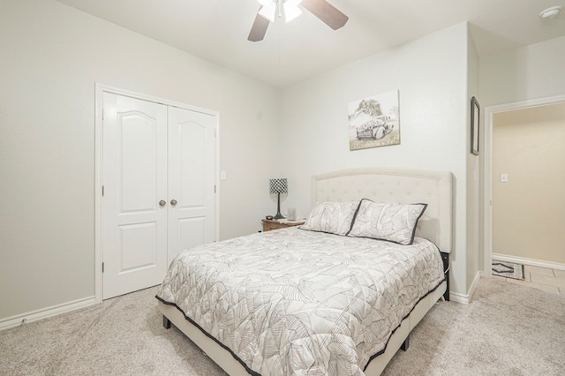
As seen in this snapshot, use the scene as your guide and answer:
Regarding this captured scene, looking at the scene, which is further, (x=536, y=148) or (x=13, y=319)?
(x=536, y=148)

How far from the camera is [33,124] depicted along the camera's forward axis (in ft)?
6.87

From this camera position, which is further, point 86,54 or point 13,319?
point 86,54

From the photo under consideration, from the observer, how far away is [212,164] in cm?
331

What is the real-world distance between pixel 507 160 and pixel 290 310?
4333 millimetres

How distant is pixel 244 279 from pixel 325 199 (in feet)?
7.32

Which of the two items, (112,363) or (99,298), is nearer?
(112,363)

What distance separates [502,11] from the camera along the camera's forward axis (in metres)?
2.26

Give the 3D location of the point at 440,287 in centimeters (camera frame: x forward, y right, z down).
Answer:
(234, 145, 91)

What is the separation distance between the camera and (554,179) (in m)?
3.41

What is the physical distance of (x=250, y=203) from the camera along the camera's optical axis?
3787 millimetres

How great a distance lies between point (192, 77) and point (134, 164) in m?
1.28

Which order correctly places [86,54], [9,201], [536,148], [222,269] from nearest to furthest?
[222,269]
[9,201]
[86,54]
[536,148]

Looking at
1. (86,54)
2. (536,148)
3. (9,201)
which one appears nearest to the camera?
(9,201)

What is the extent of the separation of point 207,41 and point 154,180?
1.63m

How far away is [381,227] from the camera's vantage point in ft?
7.77

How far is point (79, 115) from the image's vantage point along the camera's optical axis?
7.61ft

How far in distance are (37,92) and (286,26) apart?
7.41ft

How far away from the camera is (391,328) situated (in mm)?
1404

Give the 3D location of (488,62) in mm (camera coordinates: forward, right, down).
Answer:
(3020, 2431, -1484)

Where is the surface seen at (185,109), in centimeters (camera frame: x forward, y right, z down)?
(305, -115, -94)

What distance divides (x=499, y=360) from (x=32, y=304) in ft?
11.3

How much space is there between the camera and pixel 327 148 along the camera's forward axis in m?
3.55
